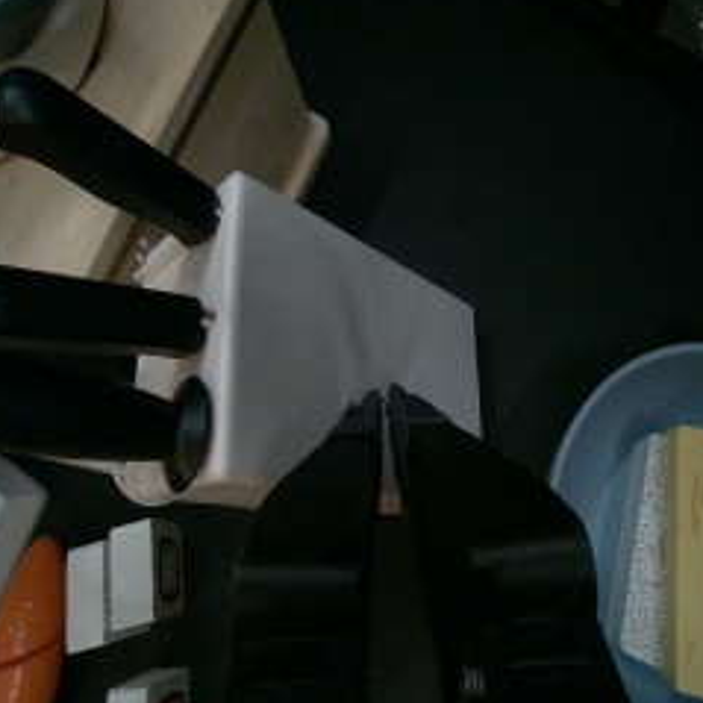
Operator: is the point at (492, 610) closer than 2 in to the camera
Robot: No.
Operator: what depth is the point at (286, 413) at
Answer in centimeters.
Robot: 13.5 cm.
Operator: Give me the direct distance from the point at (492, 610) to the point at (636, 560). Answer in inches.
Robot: 6.0 in.
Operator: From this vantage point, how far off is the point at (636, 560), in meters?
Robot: 0.183 m.
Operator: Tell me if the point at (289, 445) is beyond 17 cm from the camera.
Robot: No.
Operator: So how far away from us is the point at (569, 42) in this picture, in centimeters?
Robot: 26.8 cm.
